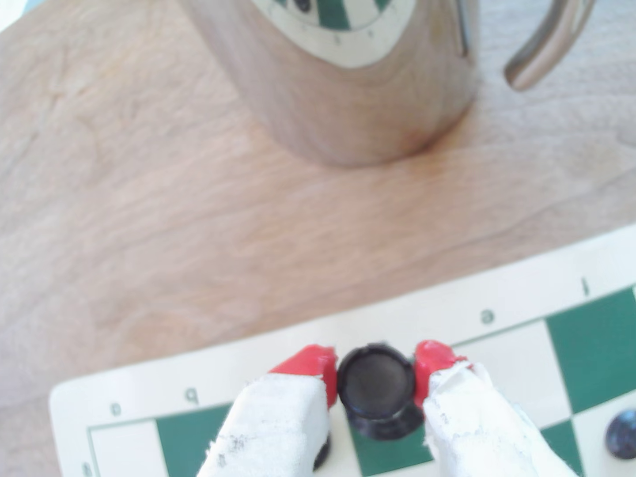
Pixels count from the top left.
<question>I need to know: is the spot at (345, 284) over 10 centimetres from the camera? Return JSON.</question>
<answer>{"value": true}</answer>
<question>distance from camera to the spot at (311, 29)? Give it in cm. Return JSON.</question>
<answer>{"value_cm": 14.2}</answer>
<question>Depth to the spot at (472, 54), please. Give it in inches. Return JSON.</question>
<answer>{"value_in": 7.0}</answer>
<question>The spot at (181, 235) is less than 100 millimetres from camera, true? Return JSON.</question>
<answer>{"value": false}</answer>
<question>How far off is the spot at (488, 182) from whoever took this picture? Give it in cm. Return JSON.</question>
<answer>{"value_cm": 19.6}</answer>
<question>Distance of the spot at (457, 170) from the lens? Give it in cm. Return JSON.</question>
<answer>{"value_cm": 20.0}</answer>
